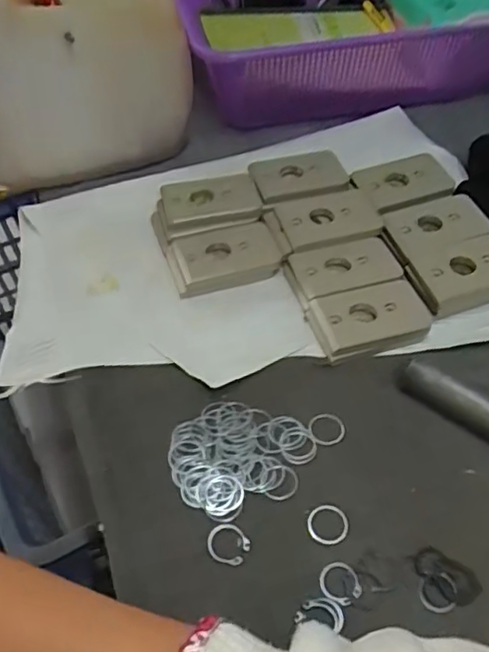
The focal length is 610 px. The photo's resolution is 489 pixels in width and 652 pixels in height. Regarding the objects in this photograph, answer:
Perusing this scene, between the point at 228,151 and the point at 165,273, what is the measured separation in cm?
15.9

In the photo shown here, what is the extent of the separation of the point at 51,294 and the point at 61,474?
0.42 metres

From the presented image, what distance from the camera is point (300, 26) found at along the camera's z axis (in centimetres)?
67.1

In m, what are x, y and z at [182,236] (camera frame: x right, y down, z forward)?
(-0.048, -0.070, 0.491)

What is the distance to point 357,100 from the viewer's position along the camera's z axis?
0.62m

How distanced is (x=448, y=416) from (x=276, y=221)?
0.688 feet

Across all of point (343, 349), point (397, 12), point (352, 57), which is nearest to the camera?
point (343, 349)

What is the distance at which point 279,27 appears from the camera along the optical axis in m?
0.67

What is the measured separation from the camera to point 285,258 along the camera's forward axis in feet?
1.56

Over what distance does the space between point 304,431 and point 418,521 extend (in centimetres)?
9.0

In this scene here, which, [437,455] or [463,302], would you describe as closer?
[437,455]

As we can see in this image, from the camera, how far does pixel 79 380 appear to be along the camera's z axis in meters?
0.42

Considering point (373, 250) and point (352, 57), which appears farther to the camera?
point (352, 57)

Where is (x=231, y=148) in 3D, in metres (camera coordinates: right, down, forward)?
(-0.011, -0.162, 0.579)

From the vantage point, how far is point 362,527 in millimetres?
341

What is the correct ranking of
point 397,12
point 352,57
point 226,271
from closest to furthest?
point 226,271 < point 352,57 < point 397,12

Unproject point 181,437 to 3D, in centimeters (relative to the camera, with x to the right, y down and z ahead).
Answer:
(-4.0, 7.2, 38.7)

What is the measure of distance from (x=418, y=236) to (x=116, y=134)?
0.35 m

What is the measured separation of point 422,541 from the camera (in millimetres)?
335

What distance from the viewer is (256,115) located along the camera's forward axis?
0.62m

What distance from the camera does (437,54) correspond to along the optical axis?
1.912ft

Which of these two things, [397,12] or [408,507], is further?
[397,12]

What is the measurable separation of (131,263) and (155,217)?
50mm
